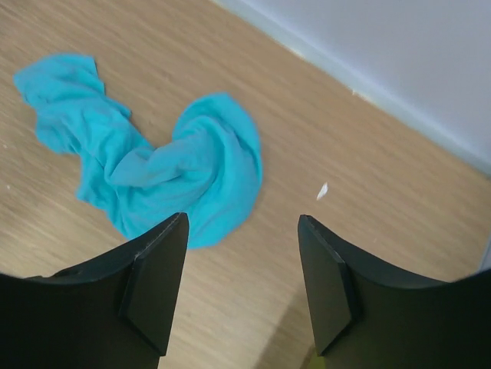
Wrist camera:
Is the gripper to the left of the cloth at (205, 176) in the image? nope
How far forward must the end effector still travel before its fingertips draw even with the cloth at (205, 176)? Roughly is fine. approx. 203 mm
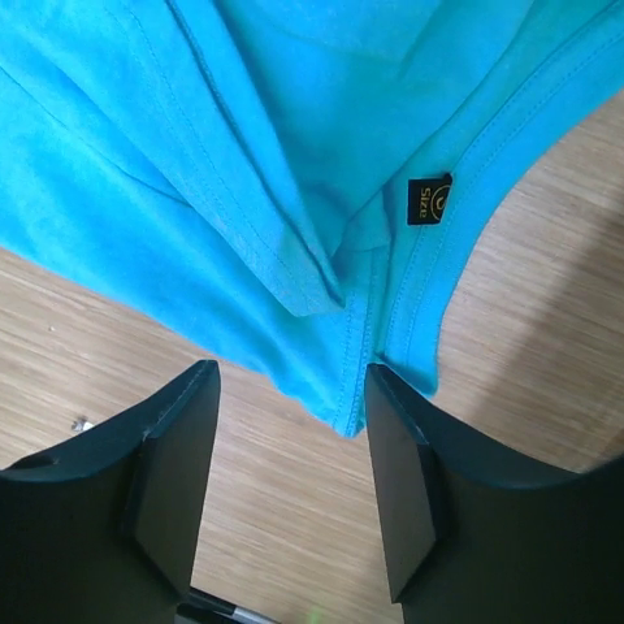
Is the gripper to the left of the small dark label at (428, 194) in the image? yep
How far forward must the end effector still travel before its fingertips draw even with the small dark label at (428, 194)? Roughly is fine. approx. 69 mm
